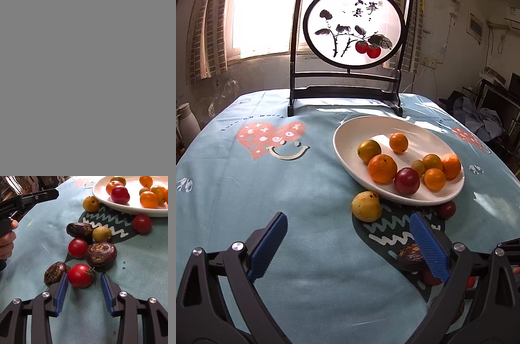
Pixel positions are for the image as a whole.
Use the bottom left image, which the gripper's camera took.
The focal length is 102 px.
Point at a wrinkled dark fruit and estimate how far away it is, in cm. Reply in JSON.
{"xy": [79, 230], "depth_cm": 14.9}
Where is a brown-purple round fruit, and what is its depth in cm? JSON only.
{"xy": [101, 254], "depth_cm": 12.2}
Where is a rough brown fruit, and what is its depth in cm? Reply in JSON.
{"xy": [55, 272], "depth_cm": 12.3}
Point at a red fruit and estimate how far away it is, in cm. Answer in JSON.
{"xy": [119, 194], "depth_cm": 16.0}
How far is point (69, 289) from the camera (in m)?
0.132
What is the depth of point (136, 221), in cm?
13.3
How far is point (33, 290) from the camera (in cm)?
15.5
